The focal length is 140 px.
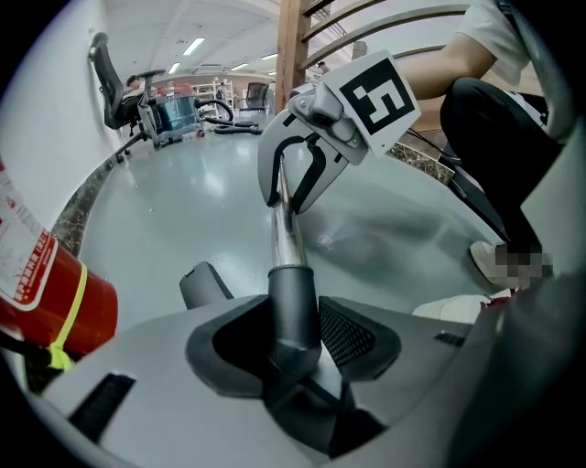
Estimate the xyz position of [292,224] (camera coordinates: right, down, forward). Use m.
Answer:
(0.000, -0.007, 0.141)

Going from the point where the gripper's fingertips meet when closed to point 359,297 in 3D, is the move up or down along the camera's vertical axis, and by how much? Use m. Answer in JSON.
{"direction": "down", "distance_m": 0.030}

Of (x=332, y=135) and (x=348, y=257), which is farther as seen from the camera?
(x=348, y=257)

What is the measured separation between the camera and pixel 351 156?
0.146 meters

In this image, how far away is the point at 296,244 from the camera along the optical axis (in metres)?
0.120

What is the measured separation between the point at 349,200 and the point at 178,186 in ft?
1.486

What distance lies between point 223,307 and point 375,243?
0.239m

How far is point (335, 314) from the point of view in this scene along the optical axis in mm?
71

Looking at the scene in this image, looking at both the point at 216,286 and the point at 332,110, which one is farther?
the point at 216,286

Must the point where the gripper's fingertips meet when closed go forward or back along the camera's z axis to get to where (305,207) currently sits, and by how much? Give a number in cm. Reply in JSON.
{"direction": "forward", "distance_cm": 7.9}

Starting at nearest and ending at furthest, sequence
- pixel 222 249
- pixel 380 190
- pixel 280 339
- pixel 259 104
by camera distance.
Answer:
pixel 280 339, pixel 222 249, pixel 380 190, pixel 259 104

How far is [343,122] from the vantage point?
0.110m

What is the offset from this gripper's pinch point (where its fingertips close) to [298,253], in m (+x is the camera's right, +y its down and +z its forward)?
(-0.004, -0.035, 0.006)

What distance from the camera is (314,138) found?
0.139 metres

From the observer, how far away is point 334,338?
0.230 feet

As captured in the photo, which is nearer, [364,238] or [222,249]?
[222,249]

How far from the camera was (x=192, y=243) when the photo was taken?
0.191m

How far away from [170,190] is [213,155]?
27.5cm

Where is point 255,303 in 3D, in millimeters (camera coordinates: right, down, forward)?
(-24, 47, 84)

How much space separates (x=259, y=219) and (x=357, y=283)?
0.184 meters

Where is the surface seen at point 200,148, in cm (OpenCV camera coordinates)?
(-47.5, -43.1, 57.4)

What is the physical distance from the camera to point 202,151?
536 mm

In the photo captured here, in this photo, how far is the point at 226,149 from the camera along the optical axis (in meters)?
0.540

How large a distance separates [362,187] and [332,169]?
25.3 centimetres

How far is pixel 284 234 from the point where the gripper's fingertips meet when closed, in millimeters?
56

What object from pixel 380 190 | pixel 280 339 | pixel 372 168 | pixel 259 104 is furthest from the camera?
pixel 259 104

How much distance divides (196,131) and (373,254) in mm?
1308
